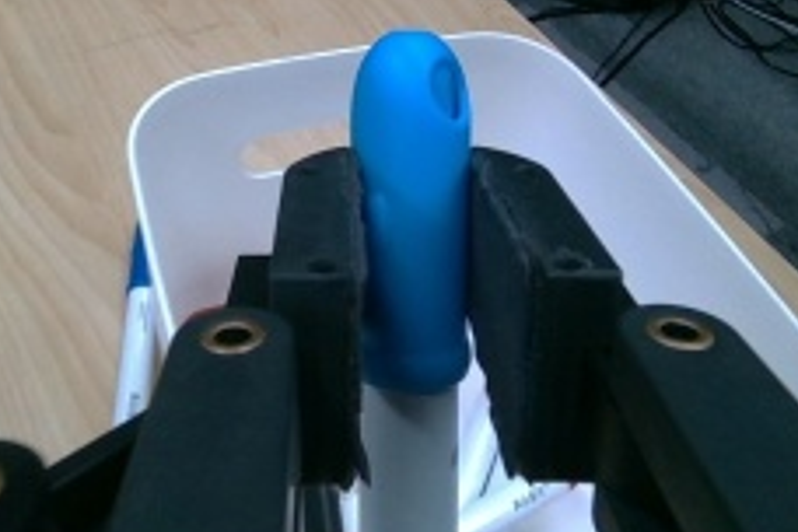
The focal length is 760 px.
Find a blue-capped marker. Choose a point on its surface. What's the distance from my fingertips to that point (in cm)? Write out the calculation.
Where the fingertips would meet: at (409, 202), depth ≈ 11.2 cm
Blue-capped marker: at (407, 106), depth ≈ 9.6 cm
Ahead = object depth - fingertip depth = 9.6 - 11.2 = -1.6 cm
Right of the fingertips ≈ -0.1 cm
Down from the fingertips ≈ -1.3 cm
Straight-line distance = sqrt(ahead^2 + right^2 + down^2) = sqrt((-1.6)^2 + (-0.1)^2 + (-1.3)^2) = 2.1 cm
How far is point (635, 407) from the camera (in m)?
0.066
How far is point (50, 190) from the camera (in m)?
0.409
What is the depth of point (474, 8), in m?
0.580
